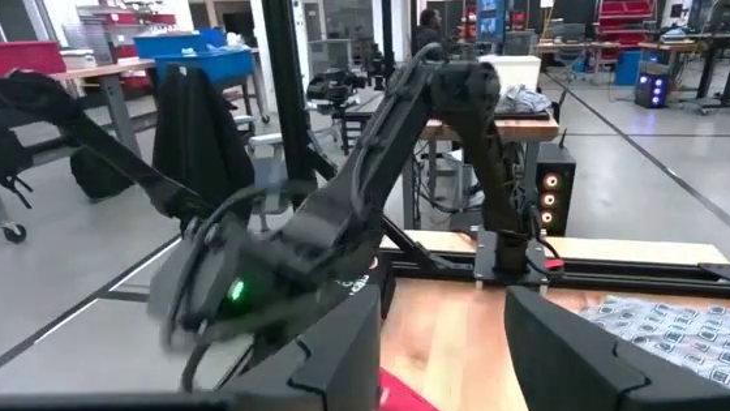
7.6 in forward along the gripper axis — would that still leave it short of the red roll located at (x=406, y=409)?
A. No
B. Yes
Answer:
B
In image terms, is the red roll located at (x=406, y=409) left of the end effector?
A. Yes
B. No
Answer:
A
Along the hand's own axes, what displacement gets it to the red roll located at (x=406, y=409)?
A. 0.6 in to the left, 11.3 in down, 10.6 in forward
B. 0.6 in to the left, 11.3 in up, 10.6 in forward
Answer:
A
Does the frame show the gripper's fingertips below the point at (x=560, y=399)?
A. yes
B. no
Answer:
B
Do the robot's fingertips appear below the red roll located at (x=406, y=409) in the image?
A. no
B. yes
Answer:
A
